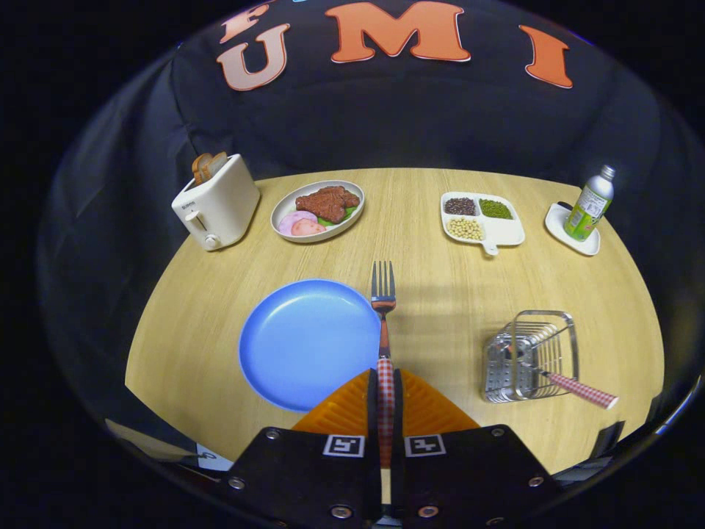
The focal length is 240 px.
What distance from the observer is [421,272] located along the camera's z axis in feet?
1.150

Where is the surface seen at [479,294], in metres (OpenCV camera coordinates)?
(0.179, 0.049, 0.303)

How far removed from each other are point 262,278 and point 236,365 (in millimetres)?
177

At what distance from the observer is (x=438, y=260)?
1.181 feet

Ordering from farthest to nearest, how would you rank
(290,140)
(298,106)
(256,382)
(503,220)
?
(290,140) > (298,106) > (503,220) > (256,382)

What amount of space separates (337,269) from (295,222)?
16.0 centimetres

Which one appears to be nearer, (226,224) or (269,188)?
(226,224)

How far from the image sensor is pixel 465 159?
1.927 feet

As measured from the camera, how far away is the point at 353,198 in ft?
1.571

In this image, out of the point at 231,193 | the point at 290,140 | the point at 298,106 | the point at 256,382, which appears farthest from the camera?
the point at 290,140

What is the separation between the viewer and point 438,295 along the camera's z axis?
1.045 ft

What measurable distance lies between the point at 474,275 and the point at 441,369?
0.549 ft

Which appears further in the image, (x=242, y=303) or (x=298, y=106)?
(x=298, y=106)

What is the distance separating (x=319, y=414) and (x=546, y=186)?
706 millimetres

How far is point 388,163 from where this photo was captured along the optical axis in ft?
2.221

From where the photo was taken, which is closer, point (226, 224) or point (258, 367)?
point (258, 367)

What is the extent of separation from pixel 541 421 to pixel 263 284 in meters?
0.482

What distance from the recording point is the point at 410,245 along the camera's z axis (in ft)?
1.288

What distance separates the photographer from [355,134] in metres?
0.622

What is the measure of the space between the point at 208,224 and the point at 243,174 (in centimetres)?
17.2

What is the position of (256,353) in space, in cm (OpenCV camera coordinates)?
(-13.8, 13.9, 29.7)

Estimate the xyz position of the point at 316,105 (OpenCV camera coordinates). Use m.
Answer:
(-0.128, -0.543, 0.563)

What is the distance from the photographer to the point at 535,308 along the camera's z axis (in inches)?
10.44
